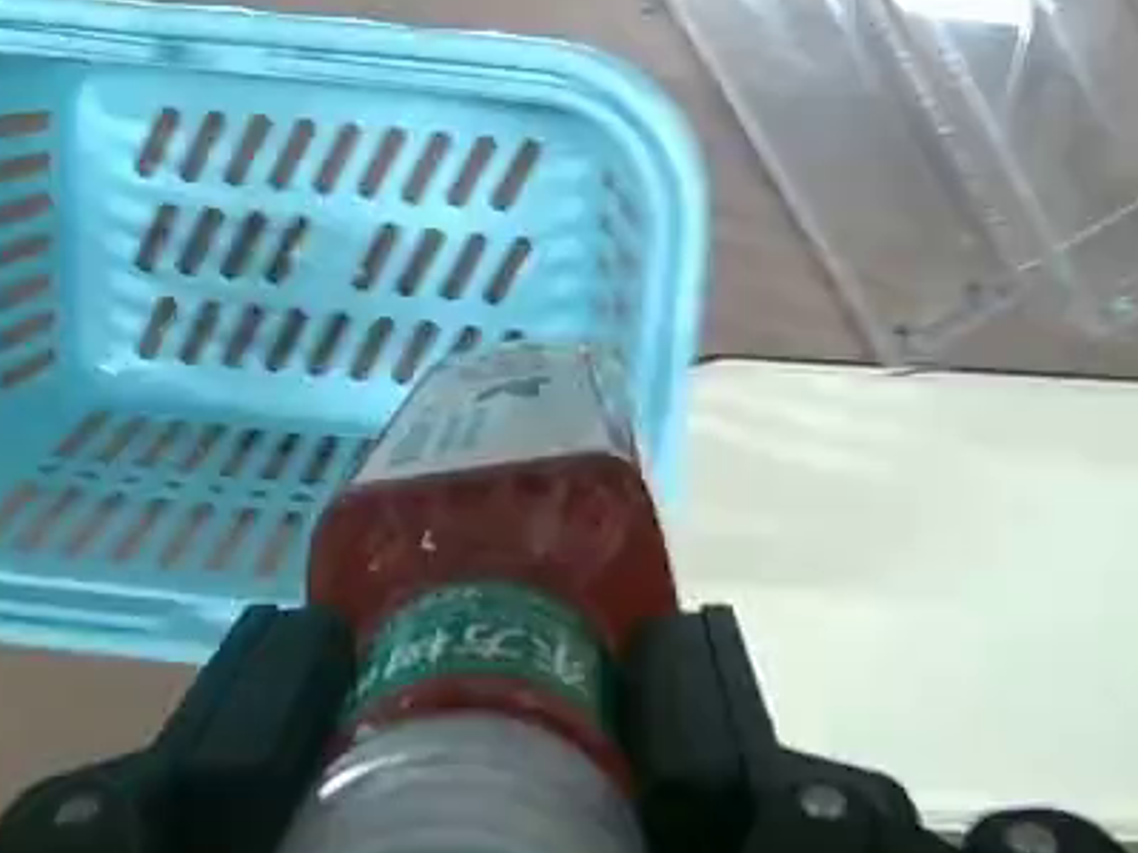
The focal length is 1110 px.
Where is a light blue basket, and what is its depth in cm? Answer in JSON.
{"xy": [104, 269], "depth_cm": 54.9}
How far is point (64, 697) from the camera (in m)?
0.619
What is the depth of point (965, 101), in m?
0.517
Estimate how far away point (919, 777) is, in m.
0.610
